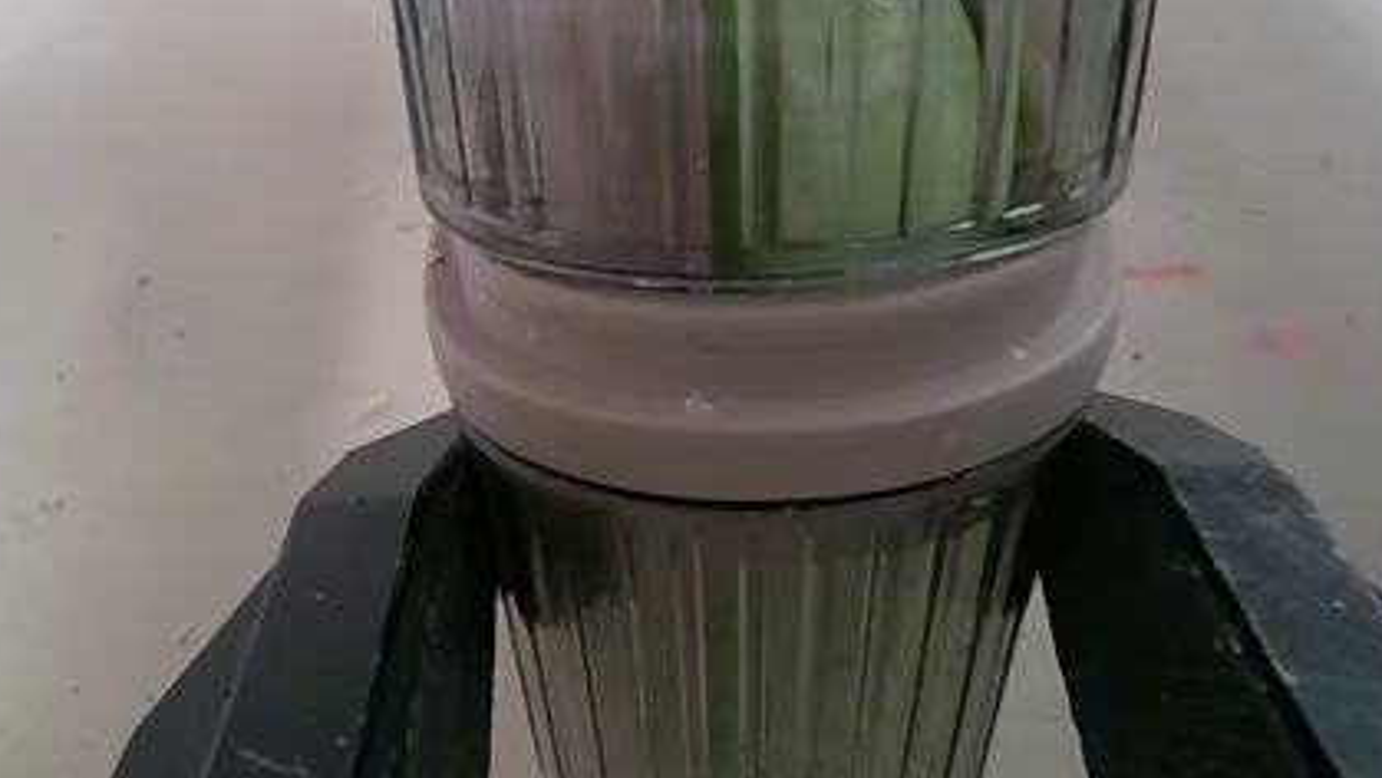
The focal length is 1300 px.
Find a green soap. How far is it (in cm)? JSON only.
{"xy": [813, 173], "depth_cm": 6.5}
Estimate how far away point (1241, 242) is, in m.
0.200
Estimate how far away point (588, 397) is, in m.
0.071
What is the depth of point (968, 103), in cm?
6.7
